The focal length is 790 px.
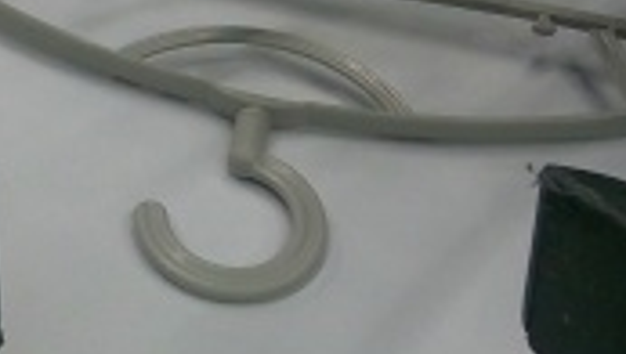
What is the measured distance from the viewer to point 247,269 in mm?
254

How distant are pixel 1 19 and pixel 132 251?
13.4 centimetres

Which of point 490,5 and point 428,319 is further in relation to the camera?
point 490,5

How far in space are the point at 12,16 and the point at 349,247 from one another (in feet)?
0.561

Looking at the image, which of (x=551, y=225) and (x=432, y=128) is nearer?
(x=551, y=225)

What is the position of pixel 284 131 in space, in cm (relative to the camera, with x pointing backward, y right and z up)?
(-31.1, -1.2, 1.8)

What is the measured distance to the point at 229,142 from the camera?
30.0 centimetres

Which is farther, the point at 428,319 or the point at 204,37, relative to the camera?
the point at 204,37

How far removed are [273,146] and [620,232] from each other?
8.67 inches

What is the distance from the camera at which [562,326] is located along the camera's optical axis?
0.323 feet

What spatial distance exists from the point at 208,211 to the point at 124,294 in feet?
0.151

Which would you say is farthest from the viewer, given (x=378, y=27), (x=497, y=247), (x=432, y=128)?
(x=378, y=27)

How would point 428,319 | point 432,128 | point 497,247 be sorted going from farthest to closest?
point 432,128 > point 497,247 > point 428,319

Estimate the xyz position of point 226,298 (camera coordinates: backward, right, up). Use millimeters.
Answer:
(-244, -28, -38)

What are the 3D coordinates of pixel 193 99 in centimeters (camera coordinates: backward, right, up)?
(-31.1, -4.8, 3.1)

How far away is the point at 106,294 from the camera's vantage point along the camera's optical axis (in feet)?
0.777

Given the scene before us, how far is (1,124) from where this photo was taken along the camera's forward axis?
0.919ft

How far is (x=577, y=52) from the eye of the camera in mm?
396

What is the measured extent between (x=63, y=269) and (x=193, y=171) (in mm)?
64

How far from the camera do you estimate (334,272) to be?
0.264m

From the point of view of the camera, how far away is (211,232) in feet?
0.869

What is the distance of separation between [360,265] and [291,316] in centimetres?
3.4

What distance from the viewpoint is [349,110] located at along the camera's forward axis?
315 mm
